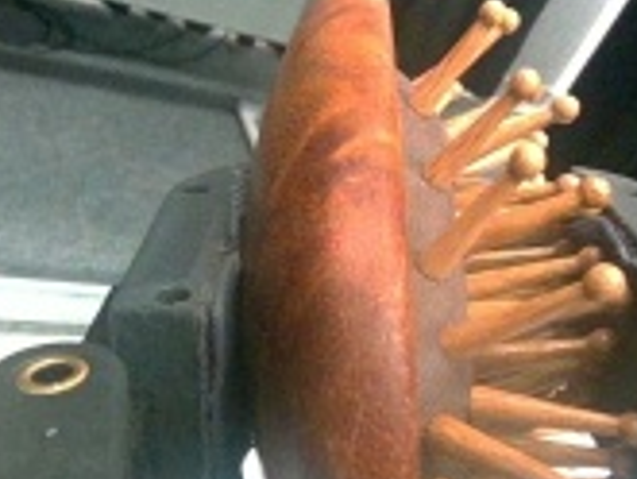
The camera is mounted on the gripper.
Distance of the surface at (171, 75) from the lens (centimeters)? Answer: 197.4 centimeters
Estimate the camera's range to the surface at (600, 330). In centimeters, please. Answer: 8.9 centimeters
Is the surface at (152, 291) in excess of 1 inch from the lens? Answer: Yes
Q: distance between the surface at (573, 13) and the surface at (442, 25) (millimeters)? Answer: 398 millimeters
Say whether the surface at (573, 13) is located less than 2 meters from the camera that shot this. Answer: No
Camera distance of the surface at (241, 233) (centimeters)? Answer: 9.3 centimeters
